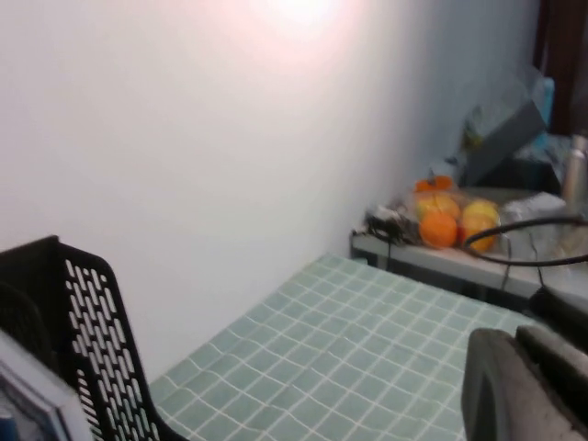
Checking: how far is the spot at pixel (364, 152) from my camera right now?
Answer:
approx. 103.3 centimeters
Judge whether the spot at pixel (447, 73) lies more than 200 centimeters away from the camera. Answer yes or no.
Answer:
no
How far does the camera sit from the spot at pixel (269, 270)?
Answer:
approx. 85.2 centimeters
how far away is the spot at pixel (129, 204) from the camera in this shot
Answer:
approx. 60.2 centimeters
